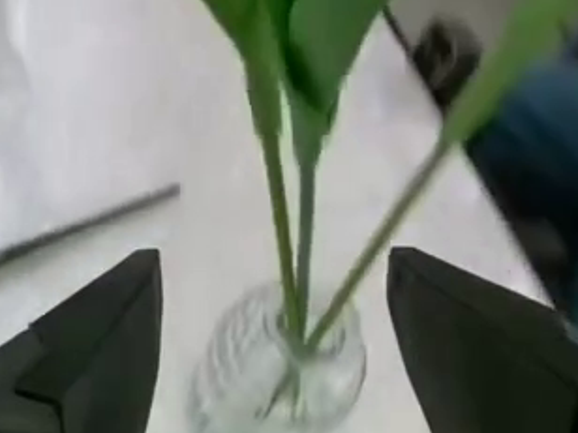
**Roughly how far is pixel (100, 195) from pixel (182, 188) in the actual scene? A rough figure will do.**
5 cm

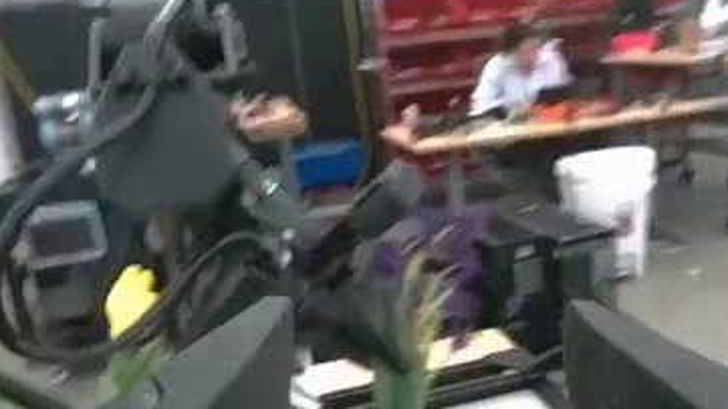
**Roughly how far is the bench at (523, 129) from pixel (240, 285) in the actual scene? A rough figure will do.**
312 cm

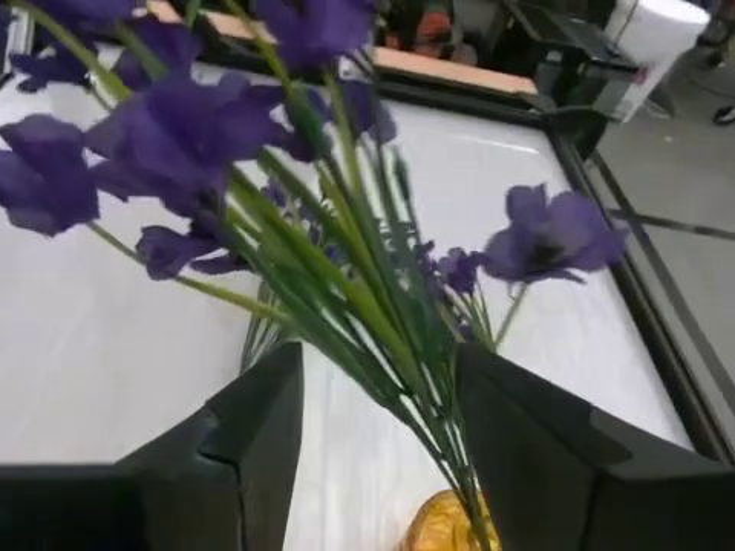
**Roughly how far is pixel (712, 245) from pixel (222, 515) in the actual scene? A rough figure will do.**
278 cm

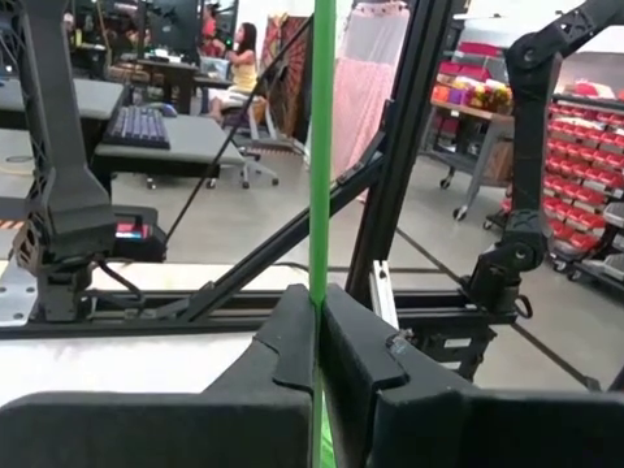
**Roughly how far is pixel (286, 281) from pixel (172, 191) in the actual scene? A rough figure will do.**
306 cm

